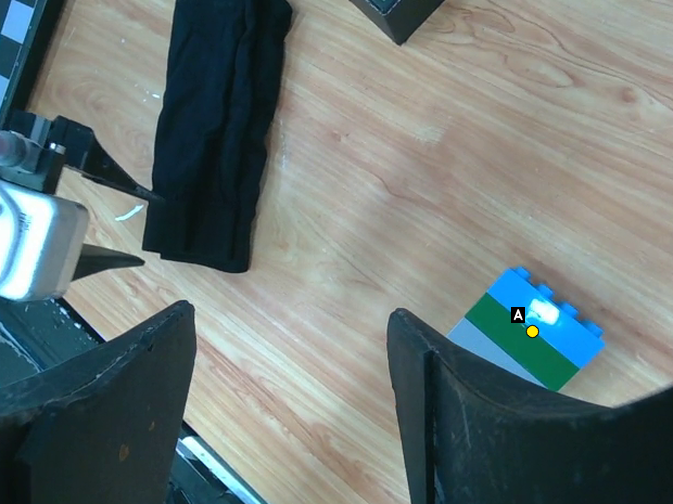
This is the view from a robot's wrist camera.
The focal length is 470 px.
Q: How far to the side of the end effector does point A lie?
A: Right 0.131m.
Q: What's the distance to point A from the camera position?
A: 0.260m.
